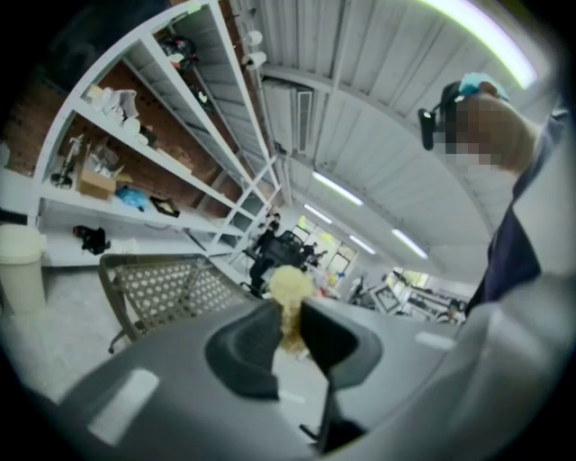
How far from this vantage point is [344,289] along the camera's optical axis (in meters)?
5.00

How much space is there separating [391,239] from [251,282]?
159.81 inches

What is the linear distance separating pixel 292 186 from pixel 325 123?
288.8 cm

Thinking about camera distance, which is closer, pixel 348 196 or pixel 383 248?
pixel 348 196

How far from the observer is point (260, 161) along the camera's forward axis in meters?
2.03

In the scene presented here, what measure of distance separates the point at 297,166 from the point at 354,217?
2337 mm

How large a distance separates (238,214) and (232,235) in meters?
0.46

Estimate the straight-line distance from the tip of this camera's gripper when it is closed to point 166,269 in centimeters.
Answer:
65.9

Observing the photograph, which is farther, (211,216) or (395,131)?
(211,216)

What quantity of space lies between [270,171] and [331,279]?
1830 mm

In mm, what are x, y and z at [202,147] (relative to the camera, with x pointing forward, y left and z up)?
(1361, 1090, 1030)

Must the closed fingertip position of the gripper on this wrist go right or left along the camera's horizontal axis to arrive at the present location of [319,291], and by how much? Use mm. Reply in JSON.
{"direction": "right", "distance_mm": 282}

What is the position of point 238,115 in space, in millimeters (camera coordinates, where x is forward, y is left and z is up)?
(1130, 534, 1206)

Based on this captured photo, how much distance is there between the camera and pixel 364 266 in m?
5.07

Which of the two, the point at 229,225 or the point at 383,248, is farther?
the point at 383,248

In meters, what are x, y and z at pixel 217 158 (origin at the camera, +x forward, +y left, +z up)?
(1.638, 1.010, 0.992)

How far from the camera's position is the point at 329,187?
344.9 cm

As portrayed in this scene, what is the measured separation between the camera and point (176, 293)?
1.313 feet

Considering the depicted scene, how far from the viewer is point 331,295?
126.8 centimetres

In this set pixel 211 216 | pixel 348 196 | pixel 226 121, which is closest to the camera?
pixel 226 121

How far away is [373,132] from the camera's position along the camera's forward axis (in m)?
1.40

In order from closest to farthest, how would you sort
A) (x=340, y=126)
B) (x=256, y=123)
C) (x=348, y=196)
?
1. (x=256, y=123)
2. (x=340, y=126)
3. (x=348, y=196)

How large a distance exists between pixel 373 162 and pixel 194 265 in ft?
8.35

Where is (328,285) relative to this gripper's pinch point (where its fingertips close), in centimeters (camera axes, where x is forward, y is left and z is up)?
(136.0, -43.7, -59.9)

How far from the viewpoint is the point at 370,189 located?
242.9 centimetres

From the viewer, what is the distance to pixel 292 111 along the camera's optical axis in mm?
1552

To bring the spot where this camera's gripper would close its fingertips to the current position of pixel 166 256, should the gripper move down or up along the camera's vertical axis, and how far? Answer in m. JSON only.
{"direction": "down", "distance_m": 0.073}
